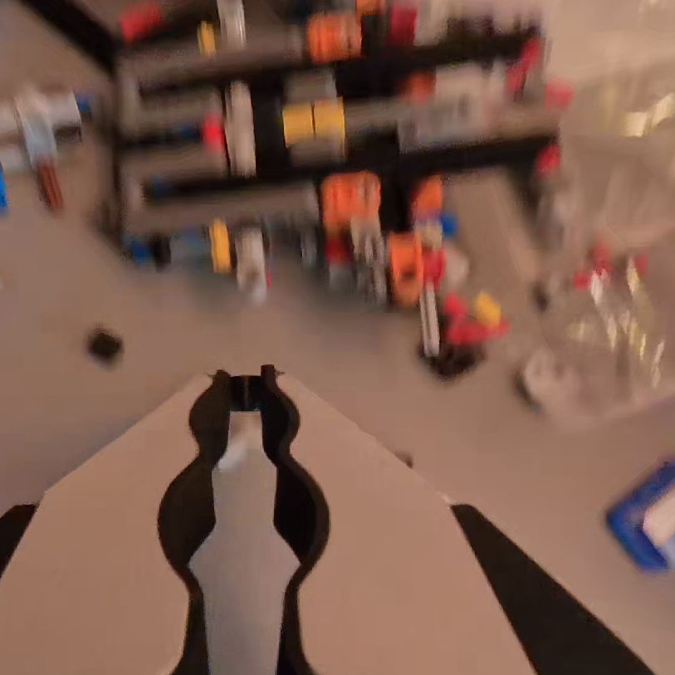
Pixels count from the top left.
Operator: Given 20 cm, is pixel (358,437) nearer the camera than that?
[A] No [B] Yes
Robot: B
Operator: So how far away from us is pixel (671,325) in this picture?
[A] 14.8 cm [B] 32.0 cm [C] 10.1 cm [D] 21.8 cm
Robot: D
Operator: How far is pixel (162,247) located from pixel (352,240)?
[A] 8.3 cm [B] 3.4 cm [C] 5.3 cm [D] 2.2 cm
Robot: C
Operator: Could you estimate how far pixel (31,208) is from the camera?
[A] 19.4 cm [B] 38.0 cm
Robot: A
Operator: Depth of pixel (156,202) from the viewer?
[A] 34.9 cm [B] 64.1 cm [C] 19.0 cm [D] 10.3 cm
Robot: C
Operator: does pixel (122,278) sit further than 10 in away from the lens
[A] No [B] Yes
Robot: A
